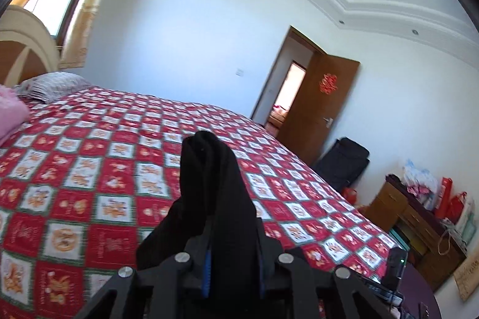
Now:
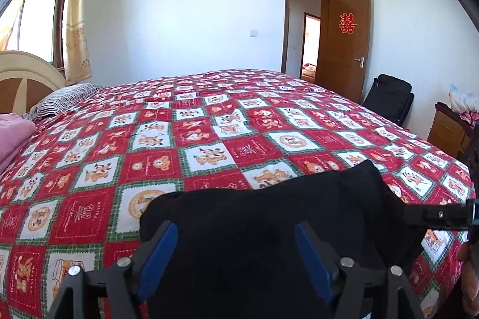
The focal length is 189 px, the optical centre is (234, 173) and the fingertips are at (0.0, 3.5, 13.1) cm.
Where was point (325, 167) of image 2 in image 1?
[272, 235]
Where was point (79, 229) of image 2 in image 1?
[114, 258]
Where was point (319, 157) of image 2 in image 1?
[269, 226]
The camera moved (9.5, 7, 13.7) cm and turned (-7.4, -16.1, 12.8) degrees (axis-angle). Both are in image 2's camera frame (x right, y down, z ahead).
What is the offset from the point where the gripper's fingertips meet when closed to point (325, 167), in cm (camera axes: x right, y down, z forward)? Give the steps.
Same point in image 1: (272, 235)
Lens distortion: too large to triangulate
Estimated depth ≈ 28.3 cm
Right of the camera ≈ 14.9 cm
Down from the camera ≈ -1.0 cm
From the fingertips = (right, down, depth) - fingertips = (14.9, -1.0, 28.3) - (0.0, 3.5, 13.1) = (14.9, -4.5, 15.2) cm
Between the fingers? no
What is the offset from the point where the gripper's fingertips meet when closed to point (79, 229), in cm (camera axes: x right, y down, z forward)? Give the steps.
Same point in image 1: (114, 258)
Lens distortion: too large to triangulate
Estimated depth ≈ 16.2 cm
Right of the camera ≈ -18.5 cm
Down from the camera ≈ 6.6 cm
From the fingertips = (right, down, depth) - fingertips = (-18.5, 6.6, 16.2) - (0.0, 3.5, 13.1) = (-18.5, 3.1, 3.1) cm
Between the fingers? no
